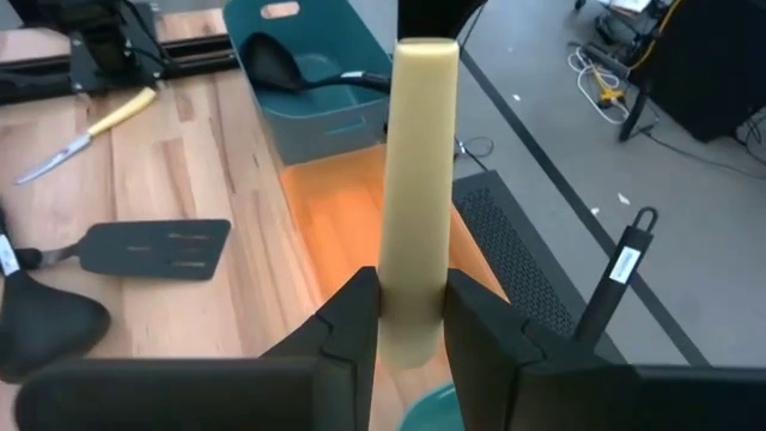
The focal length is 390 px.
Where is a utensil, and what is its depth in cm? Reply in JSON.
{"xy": [169, 249], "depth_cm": 46.2}
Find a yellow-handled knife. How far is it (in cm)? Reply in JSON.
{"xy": [139, 102], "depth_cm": 58.3}
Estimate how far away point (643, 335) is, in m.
1.382
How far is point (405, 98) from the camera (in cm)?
8.3
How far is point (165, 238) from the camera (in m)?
0.467
